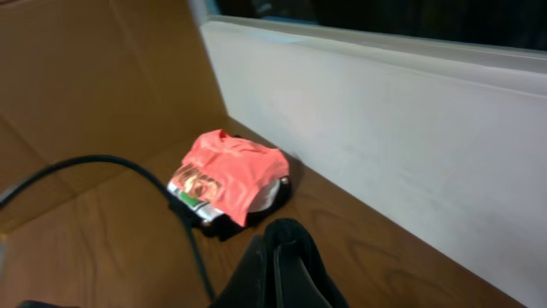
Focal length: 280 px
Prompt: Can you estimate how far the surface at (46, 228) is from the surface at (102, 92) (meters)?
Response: 0.437

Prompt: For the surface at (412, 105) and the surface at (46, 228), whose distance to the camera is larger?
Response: surface at (46, 228)

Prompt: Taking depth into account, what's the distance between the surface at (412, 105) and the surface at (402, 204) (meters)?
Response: 0.227

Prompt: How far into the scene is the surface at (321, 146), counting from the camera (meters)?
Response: 0.693

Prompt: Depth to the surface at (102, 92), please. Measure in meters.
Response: 0.844

